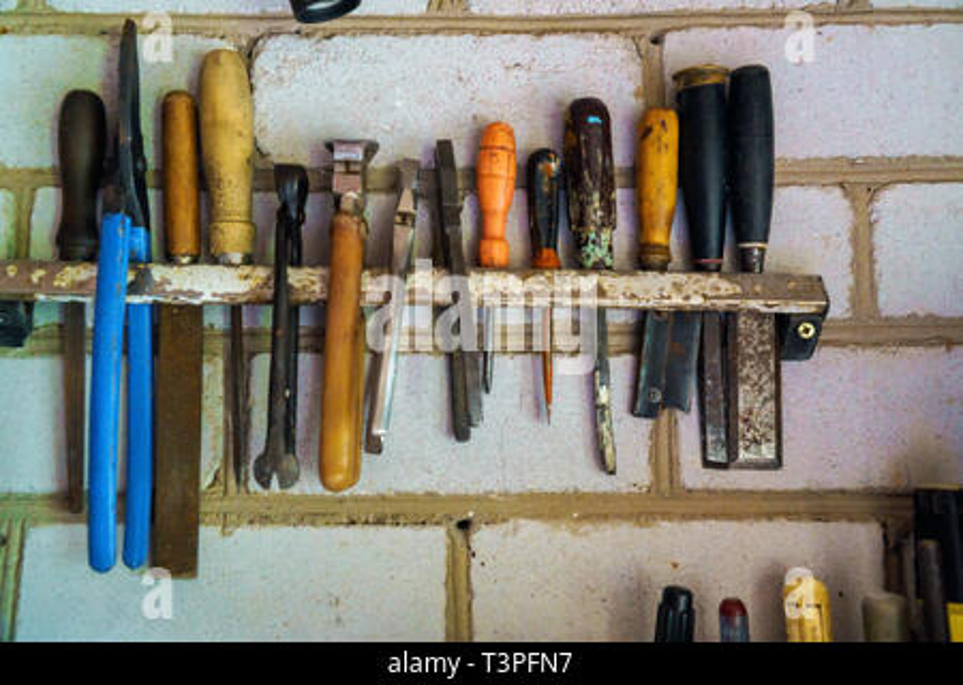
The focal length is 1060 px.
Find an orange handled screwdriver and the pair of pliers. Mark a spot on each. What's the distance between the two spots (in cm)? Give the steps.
Orange handled screwdriver: pixel (495, 212), depth ≈ 61.4 cm
Pair of pliers: pixel (110, 337), depth ≈ 56.6 cm
Gap across the image ≈ 21.8 cm
Depth gap = 61.4 - 56.6 = 4.8 cm
Straight-line distance = sqrt(gap across the image^2 + depth gap^2) = sqrt(21.8^2 + 4.8^2) = 22.3 cm
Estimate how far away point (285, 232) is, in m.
0.594
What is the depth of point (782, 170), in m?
0.648
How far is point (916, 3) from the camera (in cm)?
65.4
